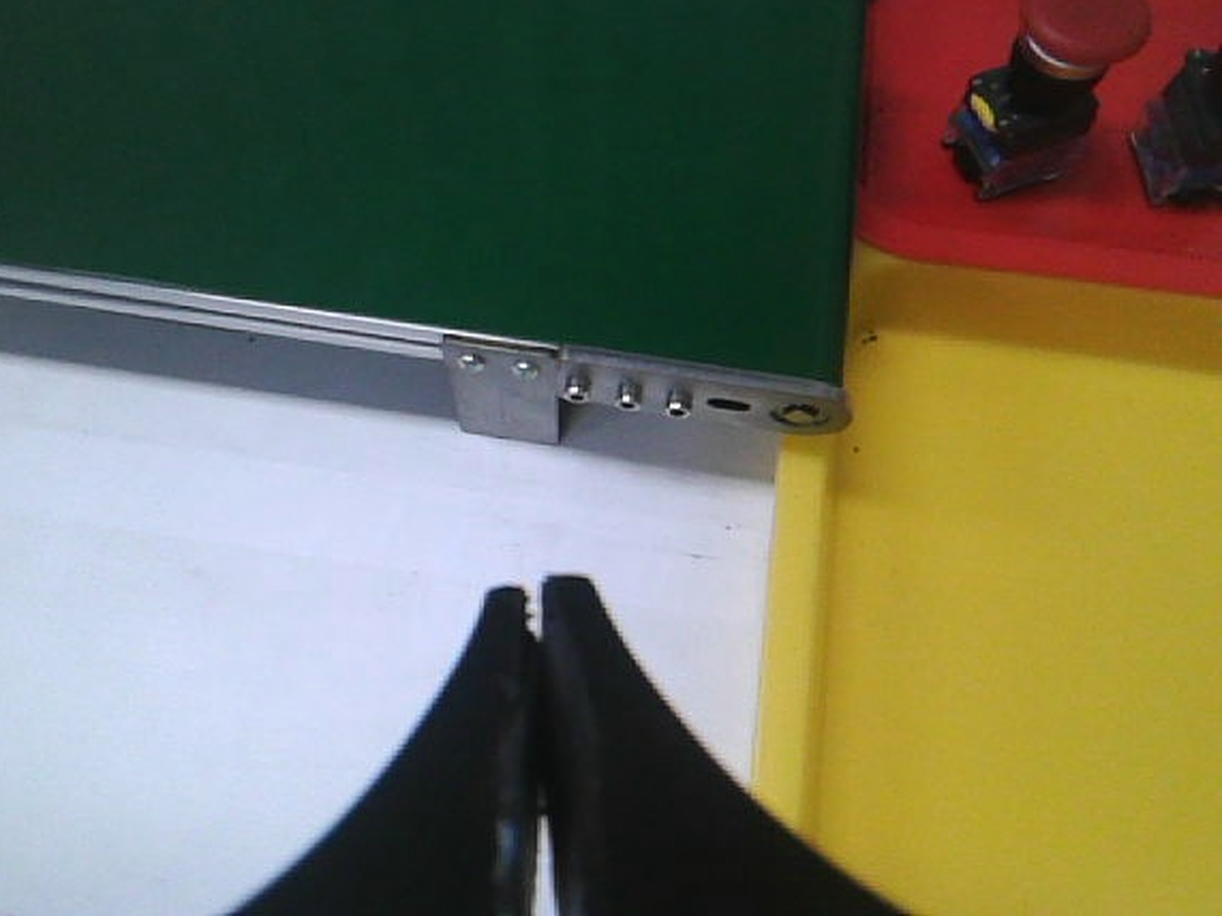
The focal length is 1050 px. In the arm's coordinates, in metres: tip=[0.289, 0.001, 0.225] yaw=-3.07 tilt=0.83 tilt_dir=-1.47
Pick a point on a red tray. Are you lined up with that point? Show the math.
Red tray: at (966, 210)
Going straight down, the gripper lands at: (585, 821)
Offset right in the image ≈ 0.142 m
Offset up in the image ≈ 0.196 m
Image right, in the arm's axes = (cos(yaw), sin(yaw)) = (cos(-3.07), sin(-3.07)) = (-0.997, -0.072)
Image up, in the arm's axes = (-sin(yaw), cos(yaw)) = (0.072, -0.997)
Move = offset right × image right + offset up × image up = 0.142 × (-0.997, -0.072) + 0.196 × (0.072, -0.997) = (-0.127, -0.206) m
Goal = tip + move = (0.289, 0.001) + (-0.127, -0.206) = (0.162, -0.205) m
Length of the move = √((-0.127)² + (-0.206)²) = 0.242 m
Lined up (within 0.02 m)? 0.242 ≥ 0.02, so no
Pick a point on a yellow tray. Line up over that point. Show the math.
Yellow tray: at (1019, 598)
Going straight down, the gripper lands at: (585, 821)
Offset right in the image ≈ 0.134 m
Offset up in the image ≈ 0.060 m
Image right, in the arm's axes = (cos(yaw), sin(yaw)) = (cos(-3.07), sin(-3.07)) = (-0.997, -0.072)
Image up, in the arm's axes = (-sin(yaw), cos(yaw)) = (0.072, -0.997)
Move = offset right × image right + offset up × image up = 0.134 × (-0.997, -0.072) + 0.060 × (0.072, -0.997) = (-0.129, -0.069) m
Goal = tip + move = (0.289, 0.001) + (-0.129, -0.069) = (0.160, -0.068) m
Length of the move = √((-0.129)² + (-0.069)²) = 0.146 m
Lined up before moving (within 0.02 m)? 0.146 ≥ 0.02, so no
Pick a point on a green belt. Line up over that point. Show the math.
Green belt: at (347, 127)
Going straight down, the gripper lands at: (585, 821)
Offset right in the image ≈ -0.064 m
Offset up in the image ≈ 0.188 m
Image right, in the arm's axes = (cos(yaw), sin(yaw)) = (cos(-3.07), sin(-3.07)) = (-0.997, -0.072)
Image up, in the arm's axes = (-sin(yaw), cos(yaw)) = (0.072, -0.997)
Move = offset right × image right + offset up × image up = -0.064 × (-0.997, -0.072) + 0.188 × (0.072, -0.997) = (0.077, -0.183) m
Goal = tip + move = (0.289, 0.001) + (0.077, -0.183) = (0.366, -0.182) m
Length of the move = √(0.077² + (-0.183)²) = 0.199 m
Lined up before moving (within 0.02 m)? 0.199 ≥ 0.02, so no
